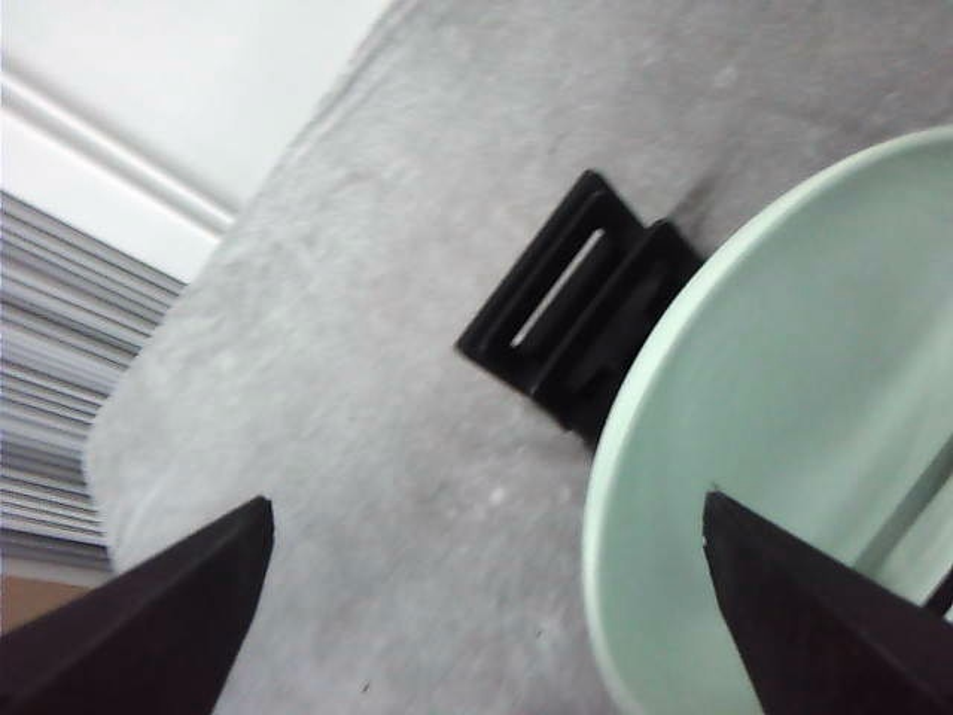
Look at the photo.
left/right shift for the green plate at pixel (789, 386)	right by 3.4 inches
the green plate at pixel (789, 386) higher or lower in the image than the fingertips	higher
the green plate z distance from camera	7.6 inches
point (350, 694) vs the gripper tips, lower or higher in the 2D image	lower
